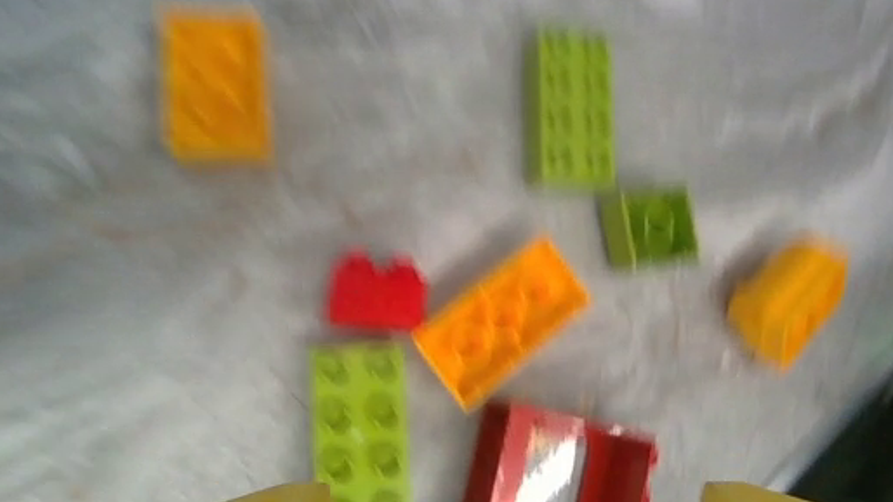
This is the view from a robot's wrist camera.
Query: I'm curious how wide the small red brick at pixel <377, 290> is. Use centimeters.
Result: 2.3
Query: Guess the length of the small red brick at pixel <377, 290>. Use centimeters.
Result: 3.2
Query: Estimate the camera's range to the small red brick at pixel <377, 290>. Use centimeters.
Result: 22.6
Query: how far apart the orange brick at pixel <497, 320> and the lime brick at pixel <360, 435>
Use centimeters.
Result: 6.3
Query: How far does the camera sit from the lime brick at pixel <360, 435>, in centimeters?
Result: 22.9
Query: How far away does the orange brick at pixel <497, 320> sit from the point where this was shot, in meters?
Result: 0.251
